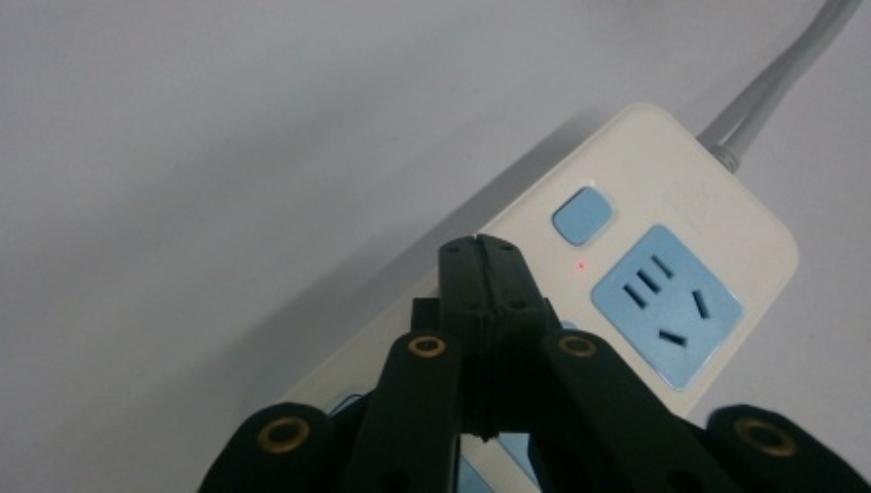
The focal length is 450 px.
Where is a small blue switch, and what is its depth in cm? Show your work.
Location: (582, 216)
Opposite edges: (570, 201), (595, 231)
Apparent size = √((595 - 570)² + (231 - 201)²) = 39 px
Real size ≈ 1.1 cm
Distance from the camera = focal length × real size / apparent size = 450 × 1.1 / 39 = 12.7 cm
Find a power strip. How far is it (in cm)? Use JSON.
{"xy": [660, 253], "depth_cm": 12.5}
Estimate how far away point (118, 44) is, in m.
0.149
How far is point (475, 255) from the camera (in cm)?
9.4
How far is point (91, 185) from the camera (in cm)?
13.5
